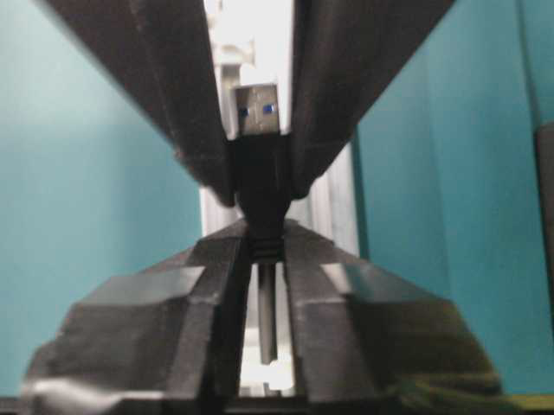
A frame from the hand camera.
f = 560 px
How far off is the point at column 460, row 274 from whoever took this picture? 0.245 m.
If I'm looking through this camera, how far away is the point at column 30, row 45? 0.247 m.
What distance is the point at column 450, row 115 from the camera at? 0.253 m.
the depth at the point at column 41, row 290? 0.235 m.
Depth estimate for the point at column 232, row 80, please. 0.220 m.
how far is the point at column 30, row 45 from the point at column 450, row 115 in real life 0.189 m.
